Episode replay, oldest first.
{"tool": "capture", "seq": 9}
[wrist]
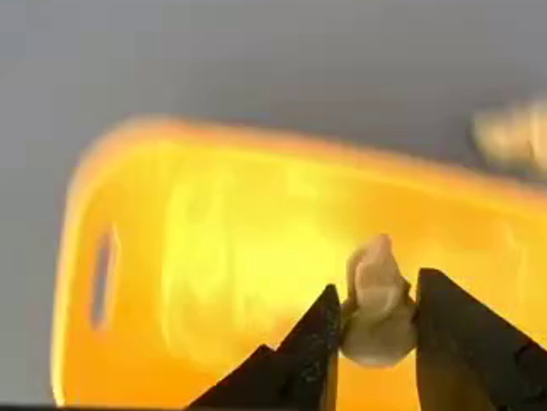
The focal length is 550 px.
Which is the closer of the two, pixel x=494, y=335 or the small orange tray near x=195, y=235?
Pixel x=494, y=335
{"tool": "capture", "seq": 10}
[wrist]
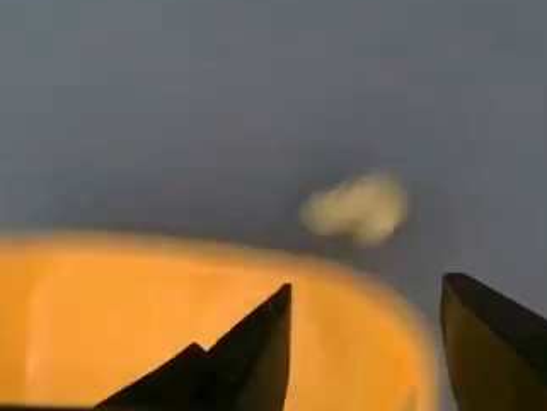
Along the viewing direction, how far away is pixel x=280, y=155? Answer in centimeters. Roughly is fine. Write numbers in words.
Twenty-one centimetres
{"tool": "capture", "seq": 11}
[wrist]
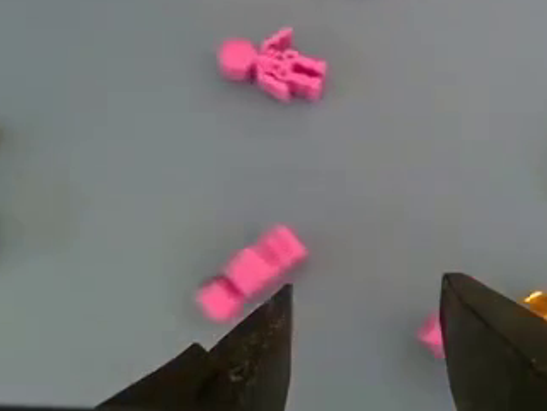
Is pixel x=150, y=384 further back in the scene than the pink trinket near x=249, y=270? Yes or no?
No
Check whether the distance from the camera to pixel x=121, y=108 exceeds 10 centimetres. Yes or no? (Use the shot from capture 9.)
Yes
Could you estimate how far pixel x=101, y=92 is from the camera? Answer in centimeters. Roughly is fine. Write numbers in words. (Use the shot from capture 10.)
Twenty-one centimetres
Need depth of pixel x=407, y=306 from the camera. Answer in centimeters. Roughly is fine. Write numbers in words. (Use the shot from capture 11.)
Sixteen centimetres
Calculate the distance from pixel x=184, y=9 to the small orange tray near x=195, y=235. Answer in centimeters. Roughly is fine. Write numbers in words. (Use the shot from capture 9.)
Eight centimetres
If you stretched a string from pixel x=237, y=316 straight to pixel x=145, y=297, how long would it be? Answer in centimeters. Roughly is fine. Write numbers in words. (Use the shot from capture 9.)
Four centimetres
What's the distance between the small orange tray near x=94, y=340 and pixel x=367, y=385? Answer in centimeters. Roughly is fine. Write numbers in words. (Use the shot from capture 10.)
Eleven centimetres
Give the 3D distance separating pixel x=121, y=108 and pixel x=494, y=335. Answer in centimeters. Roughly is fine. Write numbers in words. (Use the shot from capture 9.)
Seventeen centimetres
